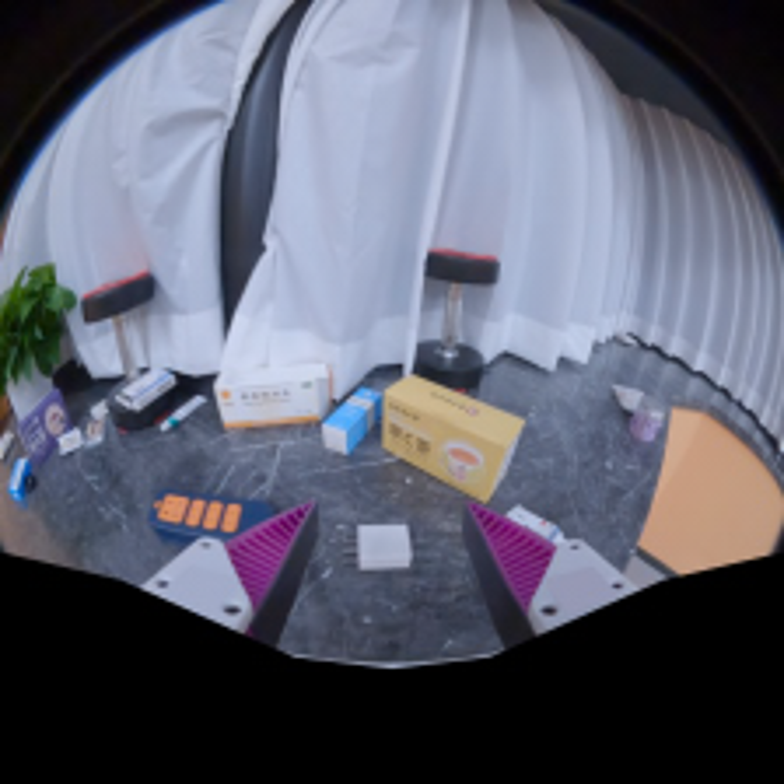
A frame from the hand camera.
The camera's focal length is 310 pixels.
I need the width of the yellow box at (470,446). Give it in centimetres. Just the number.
10.9
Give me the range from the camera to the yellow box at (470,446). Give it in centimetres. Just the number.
34.0
